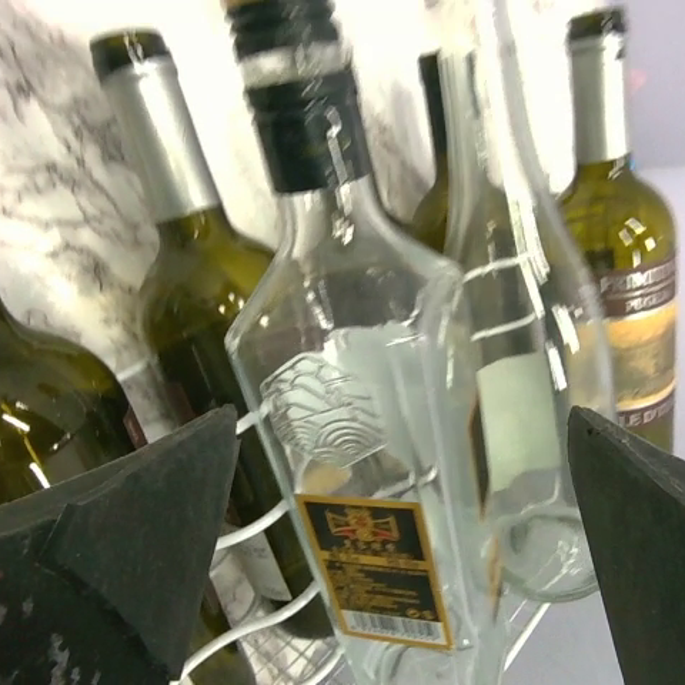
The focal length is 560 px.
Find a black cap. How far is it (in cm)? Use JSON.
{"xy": [122, 49], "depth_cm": 20.1}
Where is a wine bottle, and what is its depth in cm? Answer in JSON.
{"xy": [620, 220], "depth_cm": 29.3}
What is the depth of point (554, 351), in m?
0.264
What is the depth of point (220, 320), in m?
0.234
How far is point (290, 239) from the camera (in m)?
0.167
